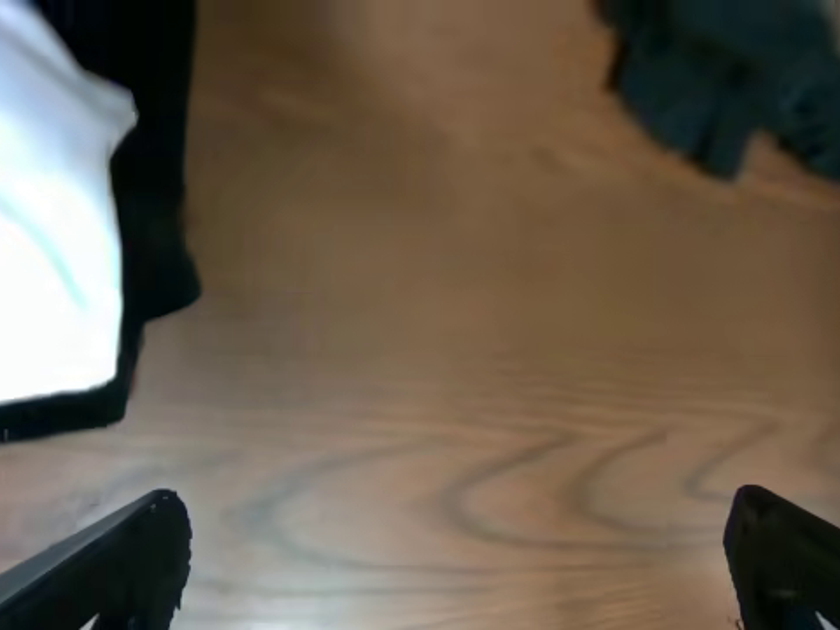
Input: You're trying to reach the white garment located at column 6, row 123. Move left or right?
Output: Left.
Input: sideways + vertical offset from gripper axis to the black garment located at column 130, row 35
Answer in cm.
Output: 14.4 centimeters left, 7.4 centimeters up.
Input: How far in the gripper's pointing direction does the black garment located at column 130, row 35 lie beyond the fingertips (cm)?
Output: Around 21.5 centimeters.
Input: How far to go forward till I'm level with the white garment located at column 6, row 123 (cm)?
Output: Around 11.6 centimeters.
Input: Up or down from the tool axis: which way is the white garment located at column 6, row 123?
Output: Up.
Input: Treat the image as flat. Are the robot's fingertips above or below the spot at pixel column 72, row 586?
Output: Above.
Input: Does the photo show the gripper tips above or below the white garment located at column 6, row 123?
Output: Below.
